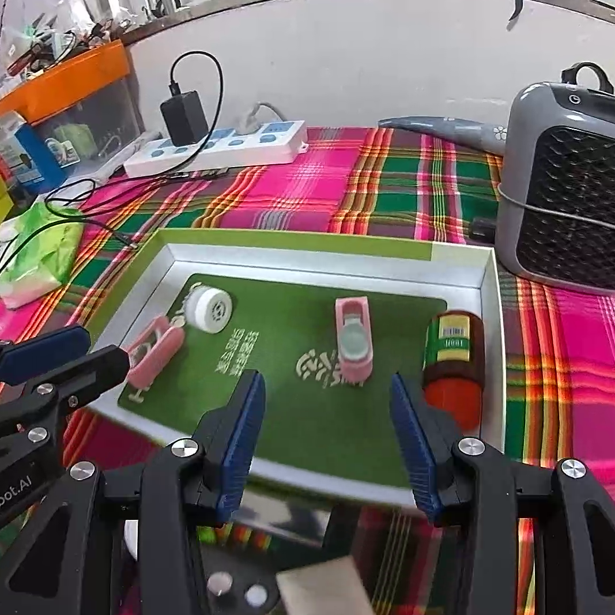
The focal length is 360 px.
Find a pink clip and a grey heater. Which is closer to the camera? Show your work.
Pink clip: at (353, 321), depth ≈ 18.6 cm
Grey heater: at (590, 162), depth ≈ 13.8 cm
Compare the depths: 13.8 < 18.6
Closer to the camera: grey heater
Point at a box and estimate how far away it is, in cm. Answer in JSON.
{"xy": [456, 274], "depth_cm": 21.0}
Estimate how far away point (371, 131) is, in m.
0.413
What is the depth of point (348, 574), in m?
0.104
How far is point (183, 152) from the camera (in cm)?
39.5
